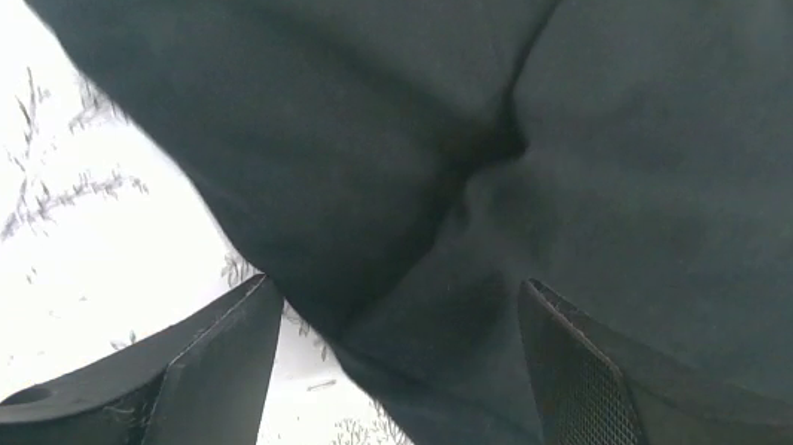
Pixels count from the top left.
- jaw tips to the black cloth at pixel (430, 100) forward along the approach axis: 3 centimetres
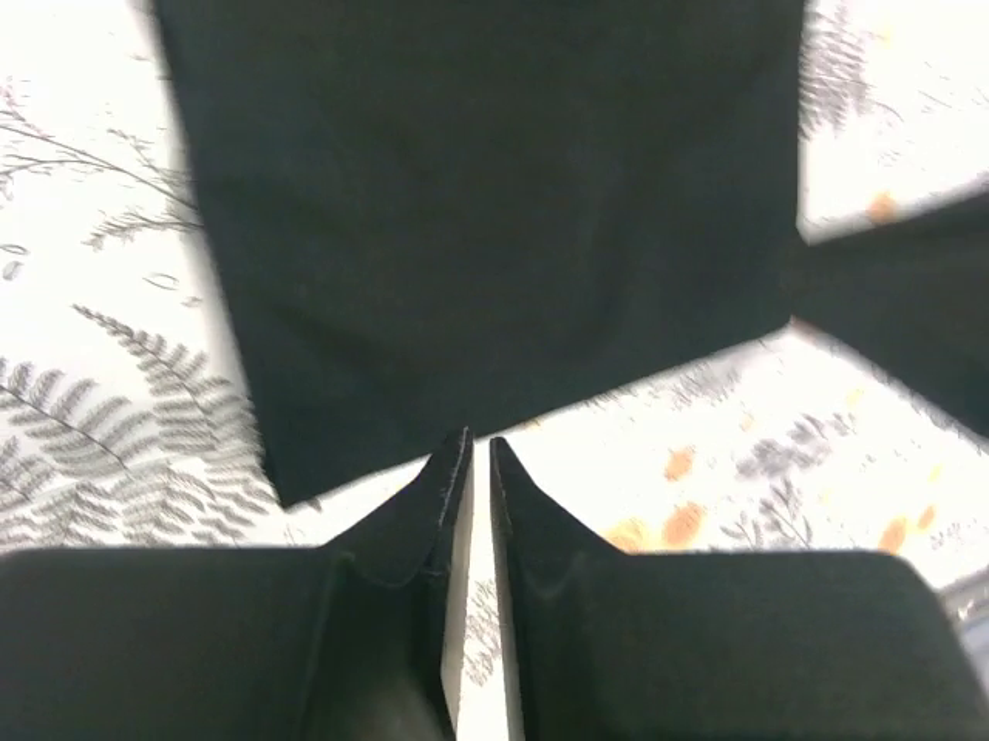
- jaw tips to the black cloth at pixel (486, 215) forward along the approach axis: 9 centimetres
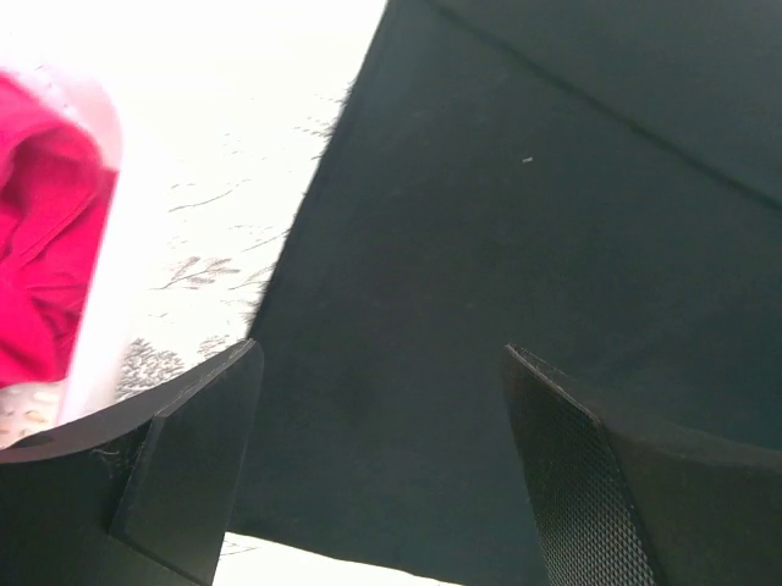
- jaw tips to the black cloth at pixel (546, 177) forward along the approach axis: 13 centimetres
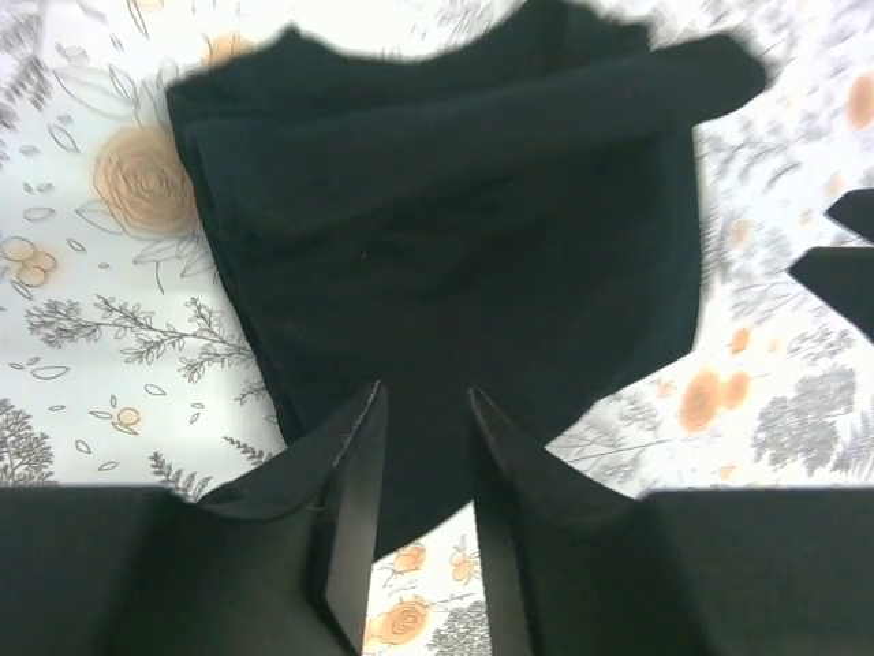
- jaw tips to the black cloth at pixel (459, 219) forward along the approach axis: 11 centimetres
